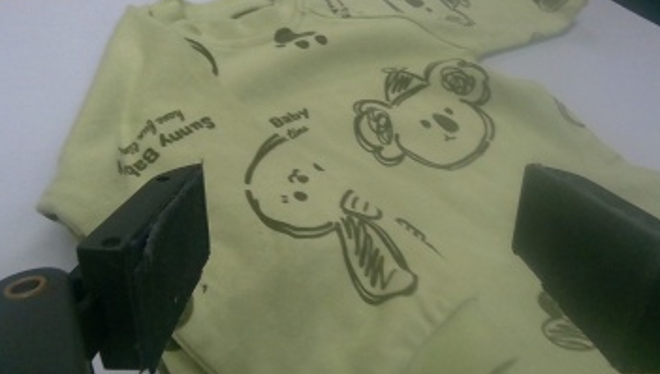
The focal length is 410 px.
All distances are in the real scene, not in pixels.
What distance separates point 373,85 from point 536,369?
15.3 cm

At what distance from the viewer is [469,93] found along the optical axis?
0.756 feet

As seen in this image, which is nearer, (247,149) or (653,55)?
(247,149)

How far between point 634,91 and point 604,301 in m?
0.289

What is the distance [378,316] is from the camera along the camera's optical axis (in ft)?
0.439

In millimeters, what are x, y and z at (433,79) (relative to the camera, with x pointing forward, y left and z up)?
(232, -58, 61)

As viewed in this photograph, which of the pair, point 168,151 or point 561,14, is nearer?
point 168,151

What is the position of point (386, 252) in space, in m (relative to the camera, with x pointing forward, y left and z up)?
(0.156, -0.021, -0.025)

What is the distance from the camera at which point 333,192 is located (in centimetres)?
17.1

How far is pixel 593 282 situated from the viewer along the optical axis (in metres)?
0.080

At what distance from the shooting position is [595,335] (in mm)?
79

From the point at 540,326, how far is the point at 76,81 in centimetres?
22.8

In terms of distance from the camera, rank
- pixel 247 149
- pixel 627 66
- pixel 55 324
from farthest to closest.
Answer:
pixel 627 66, pixel 247 149, pixel 55 324

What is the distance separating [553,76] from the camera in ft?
0.939

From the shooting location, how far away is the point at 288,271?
141 mm

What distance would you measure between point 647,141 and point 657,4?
0.239 meters

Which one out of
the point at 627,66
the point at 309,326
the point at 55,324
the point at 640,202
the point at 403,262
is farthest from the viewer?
the point at 627,66

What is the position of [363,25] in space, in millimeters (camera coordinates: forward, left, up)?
(241, -20, 96)

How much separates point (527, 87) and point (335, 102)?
113 millimetres

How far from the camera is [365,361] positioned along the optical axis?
0.405ft

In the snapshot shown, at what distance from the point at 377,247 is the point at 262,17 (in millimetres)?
156

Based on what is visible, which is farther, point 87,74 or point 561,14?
point 561,14

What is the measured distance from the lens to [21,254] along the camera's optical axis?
0.135 m
